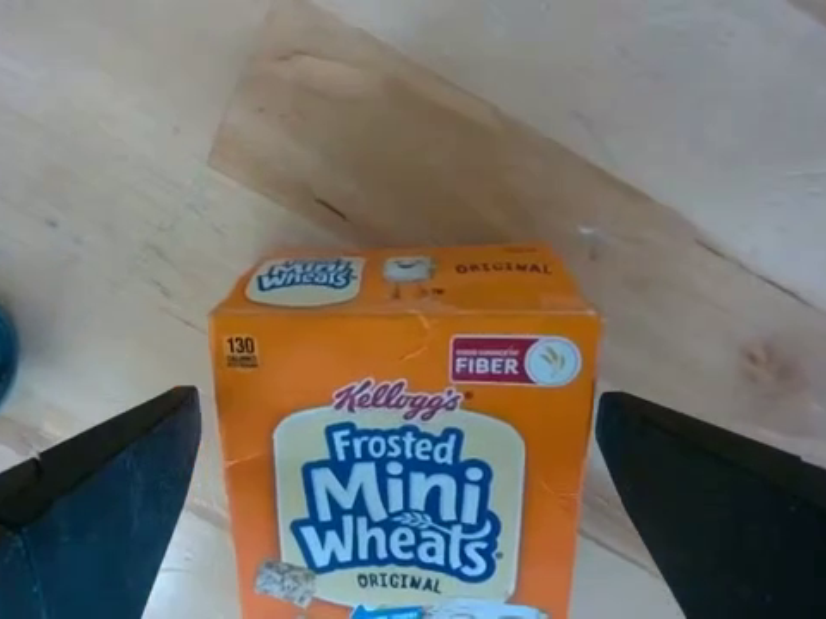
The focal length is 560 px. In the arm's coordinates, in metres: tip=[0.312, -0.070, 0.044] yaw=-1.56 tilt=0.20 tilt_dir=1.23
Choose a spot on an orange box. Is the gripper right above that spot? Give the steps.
Orange box: pixel (405, 355)
Spot straight below the gripper: (402, 411)
Offset right in the image ≈ 0.001 m
Offset up in the image ≈ 0.013 m
Image right, in the arm's axes = (cos(yaw), sin(yaw)) = (cos(-1.56), sin(-1.56)) = (0.011, -1.000)
Image up, in the arm's axes = (-sin(yaw), cos(yaw)) = (1.000, 0.011)
Move = offset right * image right + offset up * image up = 0.001 * (0.011, -1.000) + 0.013 * (1.000, 0.011) = (0.013, -0.001) m
New position = tip + move = (0.312, -0.070) + (0.013, -0.001) = (0.325, -0.071) m
Length of the move = sqrt(0.013^2 + (-0.001)^2) = 0.013 m
Lined up (within 0.02 m)? 0.013 < 0.02, so yes
